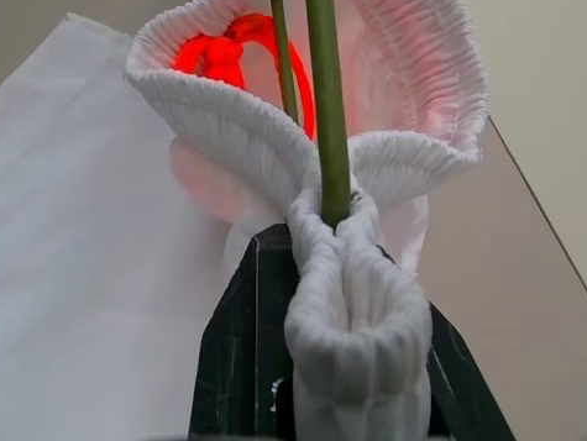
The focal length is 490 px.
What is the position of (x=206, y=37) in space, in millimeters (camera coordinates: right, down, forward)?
(-21, -44, 116)

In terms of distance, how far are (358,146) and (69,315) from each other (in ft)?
0.53

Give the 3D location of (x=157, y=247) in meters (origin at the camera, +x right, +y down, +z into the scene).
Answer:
(-0.062, 0.012, 0.222)

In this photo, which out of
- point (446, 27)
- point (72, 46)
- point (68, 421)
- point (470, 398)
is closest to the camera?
point (470, 398)

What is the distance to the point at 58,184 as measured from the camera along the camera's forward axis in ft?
0.72

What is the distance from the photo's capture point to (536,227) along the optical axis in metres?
0.31

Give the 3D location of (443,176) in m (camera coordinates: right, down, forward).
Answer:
(0.034, -0.010, 0.112)

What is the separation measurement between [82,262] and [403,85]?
0.15 metres

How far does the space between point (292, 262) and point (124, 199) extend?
178mm

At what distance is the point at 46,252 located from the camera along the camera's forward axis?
0.676ft

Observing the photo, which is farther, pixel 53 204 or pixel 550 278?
pixel 550 278

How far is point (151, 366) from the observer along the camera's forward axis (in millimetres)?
200

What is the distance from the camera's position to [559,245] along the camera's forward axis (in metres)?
0.31

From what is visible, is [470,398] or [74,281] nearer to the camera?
[470,398]

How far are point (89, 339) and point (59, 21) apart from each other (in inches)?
6.88

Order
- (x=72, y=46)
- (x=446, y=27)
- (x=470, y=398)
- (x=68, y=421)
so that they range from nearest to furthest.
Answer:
(x=470, y=398) → (x=446, y=27) → (x=68, y=421) → (x=72, y=46)

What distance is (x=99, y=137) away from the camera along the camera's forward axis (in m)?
0.24

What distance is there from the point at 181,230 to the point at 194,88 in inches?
5.69

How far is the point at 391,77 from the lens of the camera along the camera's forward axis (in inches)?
5.26

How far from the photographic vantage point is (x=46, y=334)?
0.19 m

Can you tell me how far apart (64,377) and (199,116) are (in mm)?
143

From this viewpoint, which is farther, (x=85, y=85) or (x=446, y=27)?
(x=85, y=85)

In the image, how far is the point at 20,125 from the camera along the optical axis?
0.744 ft
